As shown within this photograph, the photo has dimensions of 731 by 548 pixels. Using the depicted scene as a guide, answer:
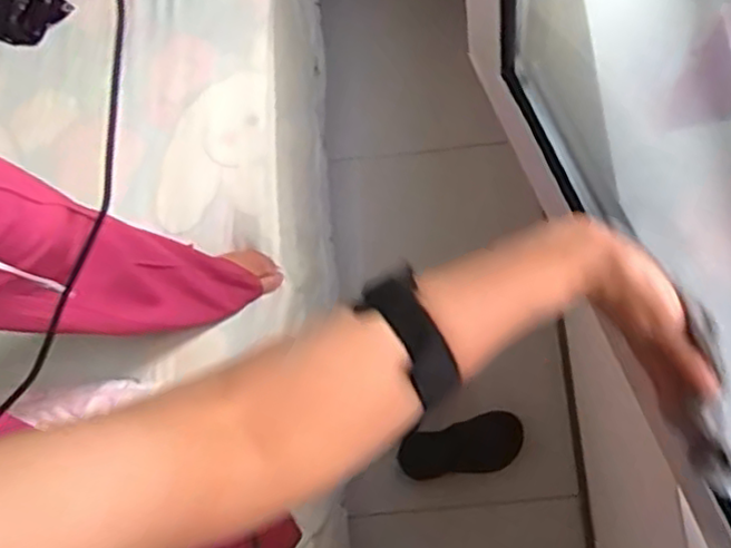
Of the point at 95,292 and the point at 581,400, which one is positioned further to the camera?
the point at 581,400

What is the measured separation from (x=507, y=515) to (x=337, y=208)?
0.758 meters

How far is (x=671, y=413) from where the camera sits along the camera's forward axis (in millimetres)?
448

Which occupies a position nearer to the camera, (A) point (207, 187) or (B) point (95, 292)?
(B) point (95, 292)

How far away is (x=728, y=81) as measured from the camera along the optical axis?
113.4cm

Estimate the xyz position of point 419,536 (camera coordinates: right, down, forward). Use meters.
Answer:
(0.111, 0.519, 1.494)

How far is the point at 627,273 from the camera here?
15.39 inches

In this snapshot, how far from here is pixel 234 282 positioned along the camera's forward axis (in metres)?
1.195

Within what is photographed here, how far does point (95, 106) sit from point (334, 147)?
0.578 meters

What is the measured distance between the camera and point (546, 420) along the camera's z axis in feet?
4.807

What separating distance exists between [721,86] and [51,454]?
120.8 centimetres

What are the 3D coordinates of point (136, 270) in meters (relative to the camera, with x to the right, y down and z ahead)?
(-0.309, -0.007, 1.072)

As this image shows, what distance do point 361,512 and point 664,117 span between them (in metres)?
0.961

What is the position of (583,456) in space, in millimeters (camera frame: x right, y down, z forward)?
(427, 357, 1423)

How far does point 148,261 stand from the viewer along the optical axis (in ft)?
3.561

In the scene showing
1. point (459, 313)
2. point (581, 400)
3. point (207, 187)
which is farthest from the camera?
point (581, 400)

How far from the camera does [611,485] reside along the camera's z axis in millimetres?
1382

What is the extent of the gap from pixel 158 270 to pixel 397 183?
2.487 ft

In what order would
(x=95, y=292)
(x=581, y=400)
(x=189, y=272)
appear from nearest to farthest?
1. (x=95, y=292)
2. (x=189, y=272)
3. (x=581, y=400)

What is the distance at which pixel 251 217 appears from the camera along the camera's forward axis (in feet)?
4.221

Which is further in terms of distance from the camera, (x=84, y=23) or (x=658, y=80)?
(x=84, y=23)

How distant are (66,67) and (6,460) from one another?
128.4cm

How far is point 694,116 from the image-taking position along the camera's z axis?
1213 millimetres
